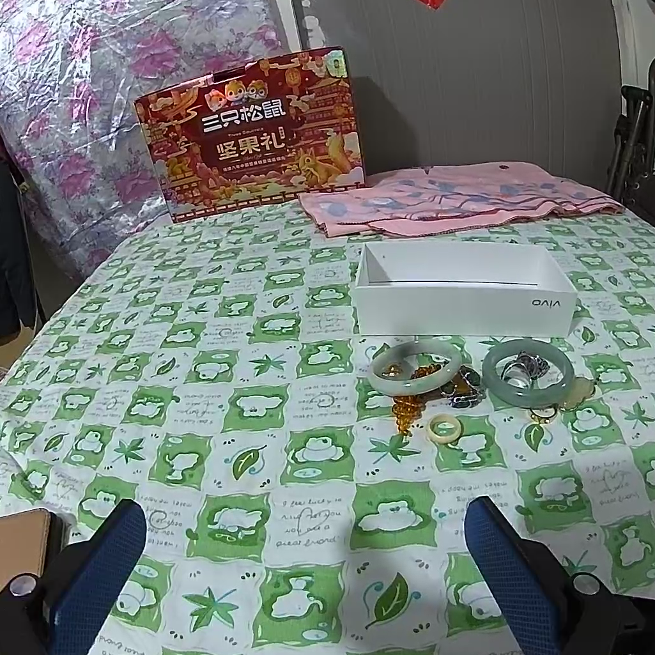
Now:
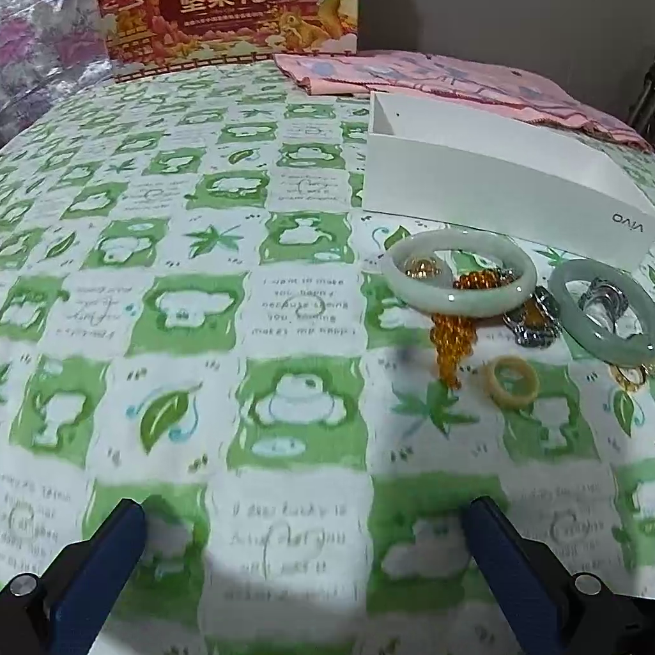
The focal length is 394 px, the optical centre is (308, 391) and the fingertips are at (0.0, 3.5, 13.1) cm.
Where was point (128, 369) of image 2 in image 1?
[223, 439]
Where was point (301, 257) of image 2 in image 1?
[321, 372]
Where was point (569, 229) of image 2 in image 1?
[508, 321]
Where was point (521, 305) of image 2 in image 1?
[447, 383]
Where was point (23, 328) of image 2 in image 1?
[149, 418]
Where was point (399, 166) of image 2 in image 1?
[383, 306]
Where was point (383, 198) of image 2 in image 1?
[373, 326]
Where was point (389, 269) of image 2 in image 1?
[370, 375]
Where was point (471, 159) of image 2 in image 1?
[435, 291]
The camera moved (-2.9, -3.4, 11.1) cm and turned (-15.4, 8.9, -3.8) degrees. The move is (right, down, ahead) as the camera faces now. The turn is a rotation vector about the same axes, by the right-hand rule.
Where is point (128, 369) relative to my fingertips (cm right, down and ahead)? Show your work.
In image 1: (223, 439)
Lens distortion: large, but it has little effect on this depth
With the camera's turn undone = (223, 439) rotated by (15.4, -8.9, 3.8) degrees = (156, 324)
Shift in y = 324 - 369 = -45 px
Pixels from centre = 324 - 391 = -67 px
Depth = (focal length * move down - pixels from centre * move ahead) / shift = (394 * (-3.4) - (-67) * 11.1) / (-45) = (-1339.6 - (-743.7)) / (-45) = -595.9 / (-45) = 13.2 cm
Right of the camera ≈ -6.5 cm
Down from the camera ≈ -0.8 cm
From the fingertips = (right, down, depth) - fingertips = (-6.5, -0.8, 13.2) - (0.0, 3.5, 13.1) = (-6.5, -4.3, 0.1) cm
Between the fingers? no
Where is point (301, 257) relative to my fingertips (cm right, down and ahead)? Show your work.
In image 1: (321, 372)
Lens distortion: small
With the camera's turn undone = (321, 372) rotated by (15.4, -8.9, 3.8) degrees = (263, 260)
Shift in x = 263 - 301 = -38 px
Pixels from centre = 263 - 308 = -45 px
Depth = (focal length * move right - pixels from centre * move ahead) / shift = (394 * (-2.9) - (-45) * 11.1) / (-38) = (-1142.6 - (-499.5)) / (-38) = -643.1 / (-38) = 16.9 cm
Right of the camera ≈ -0.3 cm
Down from the camera ≈ -6.0 cm
From the fingertips = (right, down, depth) - fingertips = (-0.3, -6.0, 16.9) - (0.0, 3.5, 13.1) = (-0.3, -9.5, 3.8) cm
Between the fingers? no
